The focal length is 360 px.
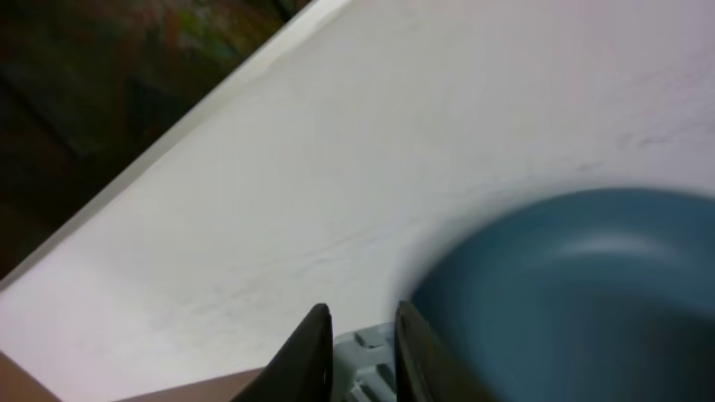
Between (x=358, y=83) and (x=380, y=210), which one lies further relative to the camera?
(x=380, y=210)

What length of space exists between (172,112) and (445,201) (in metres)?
1.696

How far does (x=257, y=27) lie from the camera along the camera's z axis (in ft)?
8.234

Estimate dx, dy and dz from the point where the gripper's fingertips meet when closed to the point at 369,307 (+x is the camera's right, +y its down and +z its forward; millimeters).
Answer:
(20, 105, 373)

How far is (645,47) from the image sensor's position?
0.258 meters

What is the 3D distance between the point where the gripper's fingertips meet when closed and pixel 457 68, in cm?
26.6

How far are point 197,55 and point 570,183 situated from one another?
2.088 metres

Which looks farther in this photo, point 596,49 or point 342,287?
point 342,287

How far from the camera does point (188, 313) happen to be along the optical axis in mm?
597

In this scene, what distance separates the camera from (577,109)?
29.0 centimetres

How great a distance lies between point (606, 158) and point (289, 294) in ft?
1.300

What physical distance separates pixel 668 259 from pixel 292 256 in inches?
14.89

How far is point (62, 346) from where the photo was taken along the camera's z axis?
2.678 feet

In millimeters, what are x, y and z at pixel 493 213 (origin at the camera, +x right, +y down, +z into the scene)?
(136, 14, 354)

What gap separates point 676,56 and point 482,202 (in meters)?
0.177

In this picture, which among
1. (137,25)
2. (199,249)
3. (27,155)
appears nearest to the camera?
(199,249)

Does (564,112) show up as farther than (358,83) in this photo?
No

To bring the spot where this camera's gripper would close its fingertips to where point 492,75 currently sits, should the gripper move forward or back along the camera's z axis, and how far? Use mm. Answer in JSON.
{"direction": "forward", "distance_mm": 201}

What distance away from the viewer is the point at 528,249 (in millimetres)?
342

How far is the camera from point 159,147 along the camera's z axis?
0.454 metres

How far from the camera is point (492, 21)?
278mm

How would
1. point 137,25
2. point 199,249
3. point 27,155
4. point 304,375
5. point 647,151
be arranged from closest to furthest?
1. point 304,375
2. point 647,151
3. point 199,249
4. point 27,155
5. point 137,25

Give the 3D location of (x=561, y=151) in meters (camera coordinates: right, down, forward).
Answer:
(0.177, -0.041, 0.309)

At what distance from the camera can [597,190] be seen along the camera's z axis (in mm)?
314

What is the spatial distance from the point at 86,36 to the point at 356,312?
173.2 centimetres

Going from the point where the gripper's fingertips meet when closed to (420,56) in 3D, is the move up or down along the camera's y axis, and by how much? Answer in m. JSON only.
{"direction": "up", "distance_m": 0.156}

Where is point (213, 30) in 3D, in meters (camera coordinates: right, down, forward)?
(-0.831, -1.000, 2.133)
